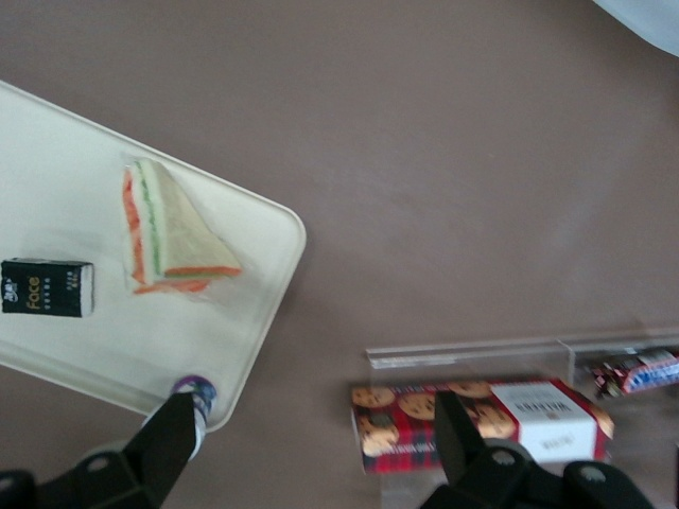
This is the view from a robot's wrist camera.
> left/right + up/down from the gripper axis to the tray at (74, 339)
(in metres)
left 0.280 metres, down 0.073 metres
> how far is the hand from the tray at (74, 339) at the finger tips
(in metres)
0.396 metres
